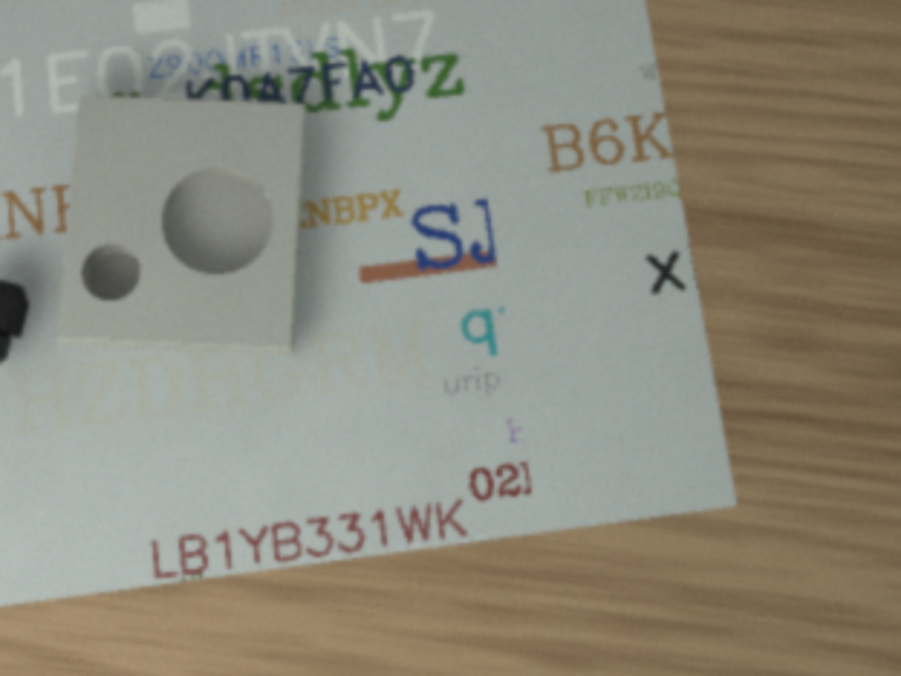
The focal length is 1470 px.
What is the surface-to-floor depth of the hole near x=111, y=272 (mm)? 19 millimetres
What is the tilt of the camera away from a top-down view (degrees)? 10 deg
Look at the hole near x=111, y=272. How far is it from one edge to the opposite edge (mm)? 26 millimetres
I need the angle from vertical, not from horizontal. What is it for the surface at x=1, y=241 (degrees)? 90 deg
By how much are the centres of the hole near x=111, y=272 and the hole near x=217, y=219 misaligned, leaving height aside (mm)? 53 millimetres
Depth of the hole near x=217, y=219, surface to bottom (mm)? 14 millimetres
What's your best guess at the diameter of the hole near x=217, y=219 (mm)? 50 millimetres
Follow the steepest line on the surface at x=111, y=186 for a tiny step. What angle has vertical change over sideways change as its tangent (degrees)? 0 deg
